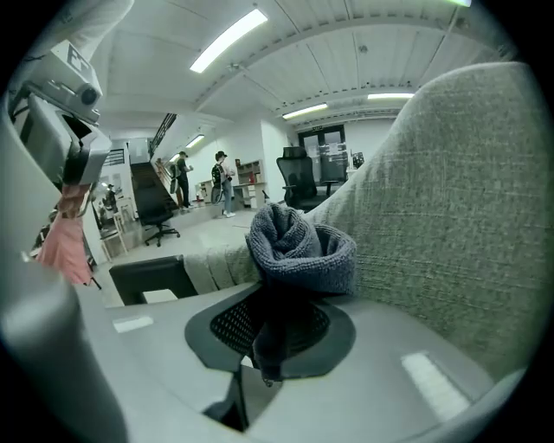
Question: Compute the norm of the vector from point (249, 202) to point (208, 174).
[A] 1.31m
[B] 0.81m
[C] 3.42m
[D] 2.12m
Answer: D

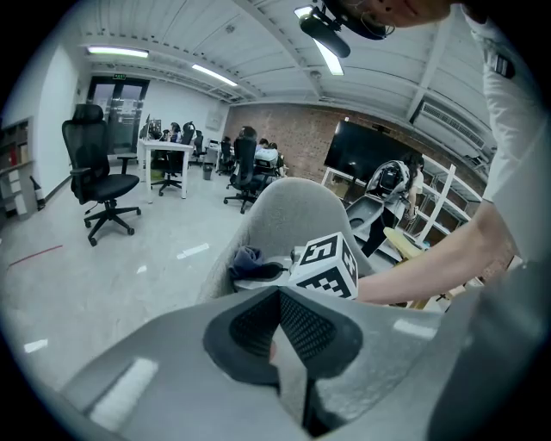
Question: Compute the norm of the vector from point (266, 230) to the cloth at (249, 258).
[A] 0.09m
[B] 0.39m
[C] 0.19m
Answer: A

